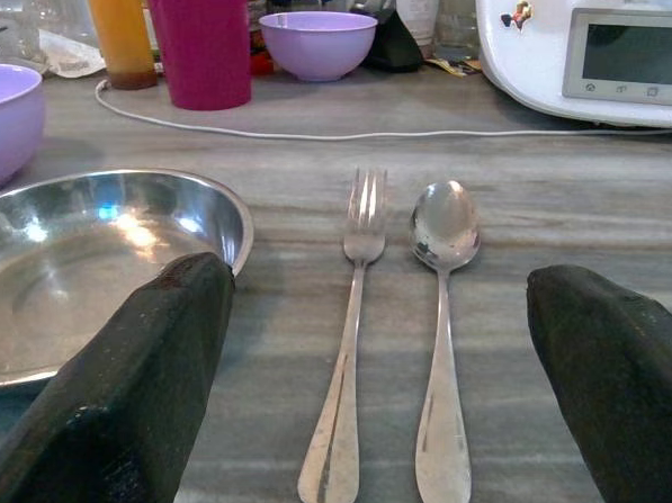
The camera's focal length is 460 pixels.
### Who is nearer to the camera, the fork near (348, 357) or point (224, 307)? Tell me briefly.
Point (224, 307).

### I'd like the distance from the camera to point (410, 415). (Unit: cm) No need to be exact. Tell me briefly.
About 17 centimeters from the camera.

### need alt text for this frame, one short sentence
A fork and a spoon lie side by side on a grey streaked countertop, with bowls and other kitchen items around them.

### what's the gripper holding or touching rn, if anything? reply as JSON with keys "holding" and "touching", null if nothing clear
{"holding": null, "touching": null}

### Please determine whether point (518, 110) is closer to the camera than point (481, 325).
No

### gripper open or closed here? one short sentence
The gripper is open, with a wide gap between its two dark fingers.

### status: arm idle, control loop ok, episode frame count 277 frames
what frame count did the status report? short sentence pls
The status reported a count of 277 frames.

